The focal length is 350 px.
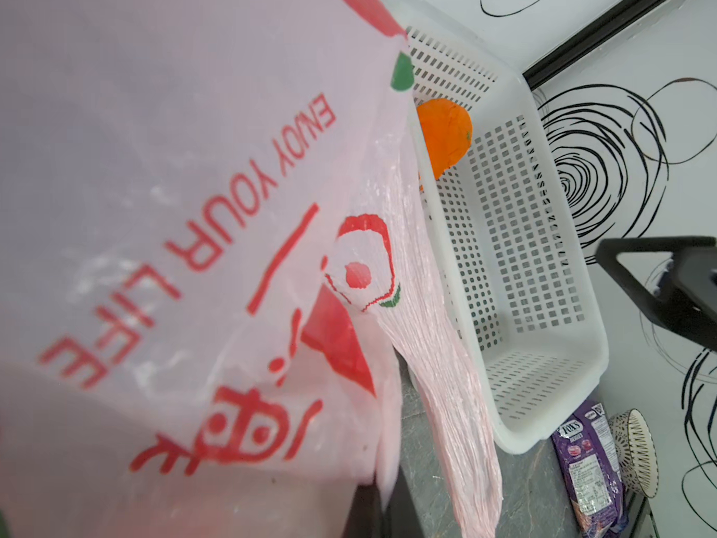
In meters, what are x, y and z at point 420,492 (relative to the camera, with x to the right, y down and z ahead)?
(0.056, 0.185, 0.302)

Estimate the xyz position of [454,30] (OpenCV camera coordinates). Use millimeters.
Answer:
(93, -214, 334)

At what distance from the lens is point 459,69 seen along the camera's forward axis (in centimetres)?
37.4

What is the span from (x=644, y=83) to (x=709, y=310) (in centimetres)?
59.5

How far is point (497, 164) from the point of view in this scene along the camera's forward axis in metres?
0.44

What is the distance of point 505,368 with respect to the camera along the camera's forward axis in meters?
0.36

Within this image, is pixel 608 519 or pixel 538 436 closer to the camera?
pixel 538 436

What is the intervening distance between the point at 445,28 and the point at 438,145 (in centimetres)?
9.6

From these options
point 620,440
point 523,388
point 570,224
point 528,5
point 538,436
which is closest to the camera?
point 538,436

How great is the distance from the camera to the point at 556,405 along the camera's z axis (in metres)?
0.29

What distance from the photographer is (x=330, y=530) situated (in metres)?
0.08

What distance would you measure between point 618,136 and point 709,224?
0.20 metres

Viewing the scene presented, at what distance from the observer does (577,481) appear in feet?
1.43

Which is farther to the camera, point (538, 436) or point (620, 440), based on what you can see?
point (620, 440)

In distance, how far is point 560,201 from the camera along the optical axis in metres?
0.39

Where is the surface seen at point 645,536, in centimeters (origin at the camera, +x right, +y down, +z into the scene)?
(48.4, 42.2, 55.1)

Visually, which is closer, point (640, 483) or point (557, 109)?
point (640, 483)

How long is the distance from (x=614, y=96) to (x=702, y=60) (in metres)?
0.12

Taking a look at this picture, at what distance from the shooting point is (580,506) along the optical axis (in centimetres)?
42.9

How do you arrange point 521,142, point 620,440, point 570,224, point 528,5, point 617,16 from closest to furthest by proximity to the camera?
point 570,224 < point 521,142 < point 620,440 < point 528,5 < point 617,16

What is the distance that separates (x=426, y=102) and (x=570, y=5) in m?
0.39

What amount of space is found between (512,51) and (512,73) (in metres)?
0.27

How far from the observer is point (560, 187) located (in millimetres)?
395
